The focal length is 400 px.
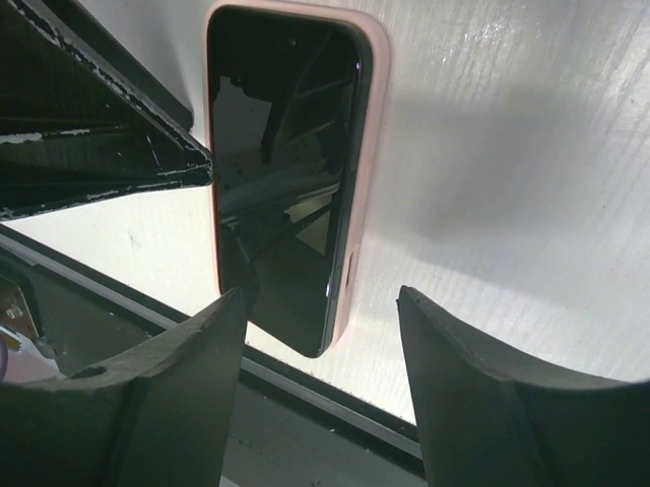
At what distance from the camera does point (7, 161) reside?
11.6 cm

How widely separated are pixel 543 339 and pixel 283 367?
147 mm

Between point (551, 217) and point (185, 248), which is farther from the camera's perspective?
point (185, 248)

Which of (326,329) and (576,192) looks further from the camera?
(326,329)

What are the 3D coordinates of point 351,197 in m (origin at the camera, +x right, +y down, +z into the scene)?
(0.010, -0.020, 0.157)

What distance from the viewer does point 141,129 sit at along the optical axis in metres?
0.130

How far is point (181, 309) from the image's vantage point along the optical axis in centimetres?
26.2

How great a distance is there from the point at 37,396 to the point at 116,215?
0.231 meters

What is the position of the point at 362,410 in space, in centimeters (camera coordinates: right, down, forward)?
(2.1, 9.4, 22.9)

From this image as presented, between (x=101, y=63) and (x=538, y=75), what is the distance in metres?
0.130

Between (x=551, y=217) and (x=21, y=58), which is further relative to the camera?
(x=551, y=217)

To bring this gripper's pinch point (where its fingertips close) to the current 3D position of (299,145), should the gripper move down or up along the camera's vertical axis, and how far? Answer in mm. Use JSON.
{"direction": "up", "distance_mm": 58}

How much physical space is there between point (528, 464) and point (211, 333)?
2.96 inches

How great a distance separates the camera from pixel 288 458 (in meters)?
0.276

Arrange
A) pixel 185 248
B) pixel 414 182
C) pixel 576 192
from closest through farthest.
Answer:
pixel 576 192, pixel 414 182, pixel 185 248

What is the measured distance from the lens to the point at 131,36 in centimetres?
18.1

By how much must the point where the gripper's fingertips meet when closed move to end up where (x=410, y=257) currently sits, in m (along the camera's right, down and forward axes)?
(0.037, -0.014, 0.019)

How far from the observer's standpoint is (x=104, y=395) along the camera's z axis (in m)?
0.055

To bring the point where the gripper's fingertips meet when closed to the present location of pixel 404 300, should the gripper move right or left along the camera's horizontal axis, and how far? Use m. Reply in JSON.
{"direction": "right", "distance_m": 0.029}

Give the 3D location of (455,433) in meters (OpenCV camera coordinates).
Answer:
(0.028, 0.040, 0.086)

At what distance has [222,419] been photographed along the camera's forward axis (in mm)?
114

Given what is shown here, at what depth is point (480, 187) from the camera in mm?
143

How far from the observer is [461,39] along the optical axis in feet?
0.410

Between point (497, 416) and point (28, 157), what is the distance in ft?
0.460

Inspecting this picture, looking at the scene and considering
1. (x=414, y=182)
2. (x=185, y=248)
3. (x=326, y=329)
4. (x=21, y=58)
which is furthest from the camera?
(x=185, y=248)

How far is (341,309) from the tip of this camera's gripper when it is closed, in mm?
42
